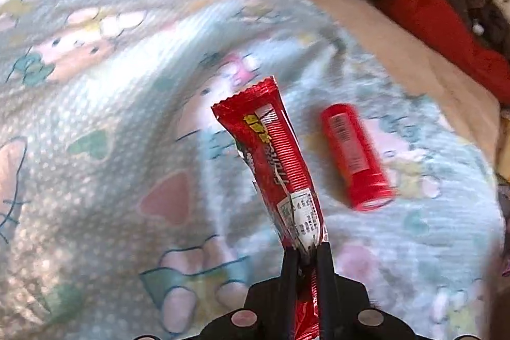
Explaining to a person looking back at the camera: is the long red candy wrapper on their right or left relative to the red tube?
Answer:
right
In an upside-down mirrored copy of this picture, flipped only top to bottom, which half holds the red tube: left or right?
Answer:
right
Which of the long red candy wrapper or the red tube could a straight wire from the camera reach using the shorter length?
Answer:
the long red candy wrapper
